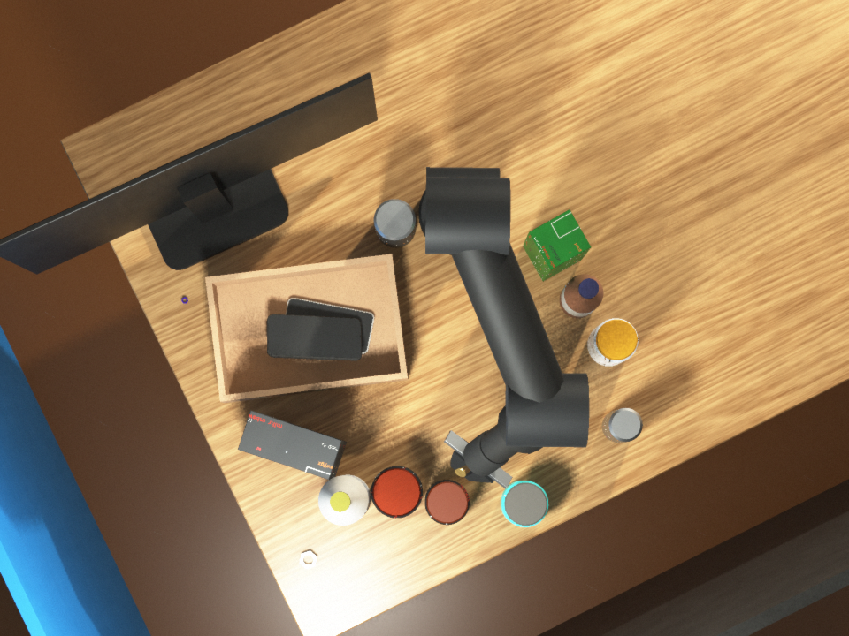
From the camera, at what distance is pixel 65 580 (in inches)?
134.35

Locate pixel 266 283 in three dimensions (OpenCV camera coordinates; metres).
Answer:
(-0.257, -0.057, 3.352)

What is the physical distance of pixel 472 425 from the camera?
333.9cm

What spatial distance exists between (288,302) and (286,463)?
0.329 m

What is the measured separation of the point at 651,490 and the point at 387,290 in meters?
0.894

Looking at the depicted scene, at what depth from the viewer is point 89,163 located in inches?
132.64

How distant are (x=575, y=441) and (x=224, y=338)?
0.721 meters

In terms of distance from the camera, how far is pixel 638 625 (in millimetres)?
3372

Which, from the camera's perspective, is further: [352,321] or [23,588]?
[352,321]

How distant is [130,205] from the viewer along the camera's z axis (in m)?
3.063

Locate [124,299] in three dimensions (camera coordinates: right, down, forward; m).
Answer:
(-0.585, -0.037, 4.014)

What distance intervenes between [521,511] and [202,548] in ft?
3.145

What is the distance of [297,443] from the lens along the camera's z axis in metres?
3.125

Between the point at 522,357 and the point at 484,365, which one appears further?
the point at 484,365

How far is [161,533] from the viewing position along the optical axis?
13.066 feet

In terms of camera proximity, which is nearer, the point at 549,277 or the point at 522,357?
the point at 522,357

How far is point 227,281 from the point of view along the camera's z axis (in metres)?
3.292
